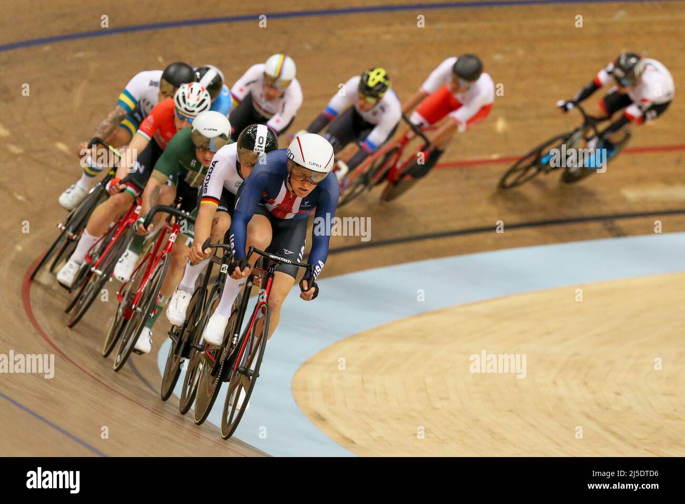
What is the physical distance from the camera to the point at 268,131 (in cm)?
850

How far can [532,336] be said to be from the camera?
1209cm

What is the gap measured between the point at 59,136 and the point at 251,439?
5872mm

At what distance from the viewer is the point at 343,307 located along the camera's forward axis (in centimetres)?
1251

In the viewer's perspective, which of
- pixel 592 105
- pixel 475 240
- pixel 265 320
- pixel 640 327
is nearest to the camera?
pixel 265 320

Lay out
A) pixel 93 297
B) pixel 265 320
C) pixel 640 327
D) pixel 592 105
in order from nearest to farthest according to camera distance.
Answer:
pixel 265 320 → pixel 93 297 → pixel 640 327 → pixel 592 105

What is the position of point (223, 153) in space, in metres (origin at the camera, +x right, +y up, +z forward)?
(-0.54, 0.45, 8.59)

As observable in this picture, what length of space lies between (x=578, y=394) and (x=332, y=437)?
2.03 meters

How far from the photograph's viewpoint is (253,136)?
8297 millimetres

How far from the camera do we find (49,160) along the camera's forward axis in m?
13.4

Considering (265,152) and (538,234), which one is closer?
(265,152)

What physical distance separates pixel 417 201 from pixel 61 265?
4726 millimetres

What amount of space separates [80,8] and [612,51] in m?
5.67

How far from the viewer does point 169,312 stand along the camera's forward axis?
8.82 meters

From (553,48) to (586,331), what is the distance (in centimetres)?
709

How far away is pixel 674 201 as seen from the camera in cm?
1639

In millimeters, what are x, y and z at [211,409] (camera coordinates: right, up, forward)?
(-602, -722, 8641)

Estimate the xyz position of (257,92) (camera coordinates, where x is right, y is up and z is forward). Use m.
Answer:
(-0.60, 1.13, 13.33)

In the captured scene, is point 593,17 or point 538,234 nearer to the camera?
point 538,234

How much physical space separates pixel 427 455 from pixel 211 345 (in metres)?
1.09

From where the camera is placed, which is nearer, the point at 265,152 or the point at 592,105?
the point at 265,152

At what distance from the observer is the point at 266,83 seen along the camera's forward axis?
41.8 feet

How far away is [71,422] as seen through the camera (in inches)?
272
